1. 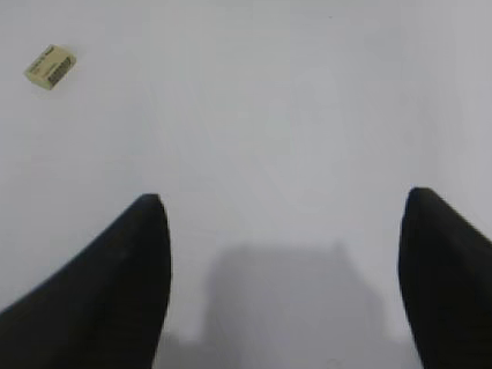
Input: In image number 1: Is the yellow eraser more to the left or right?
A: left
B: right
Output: A
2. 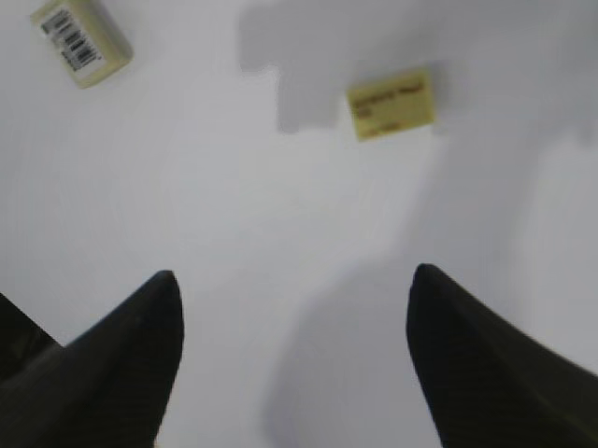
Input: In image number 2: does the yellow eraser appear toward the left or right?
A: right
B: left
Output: A
